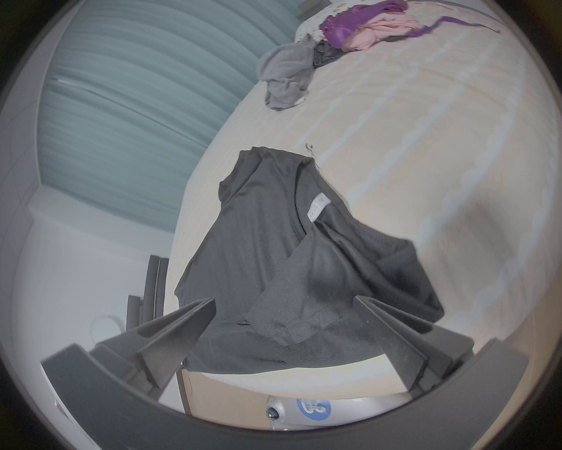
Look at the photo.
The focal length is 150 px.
So how far away from us is the point at (x=264, y=246) in this picture?
A) 12.4cm
B) 22.0cm
B)

From where the camera stands, is the point at (x=375, y=111) or the point at (x=219, y=252) closer?
A) the point at (x=375, y=111)
B) the point at (x=219, y=252)
A)

Where along the depth axis is the point at (x=284, y=356), counting from the camera?
A) 13.8cm
B) 23.8cm
C) 8.0cm
D) 4.6cm
A)

In this image, which is closer: the point at (x=225, y=203) or the point at (x=248, y=92)?
A) the point at (x=225, y=203)
B) the point at (x=248, y=92)
A)

Can you measure the point at (x=264, y=246) to the point at (x=219, y=252)?
A) 15.4cm
B) 27.0cm
A)

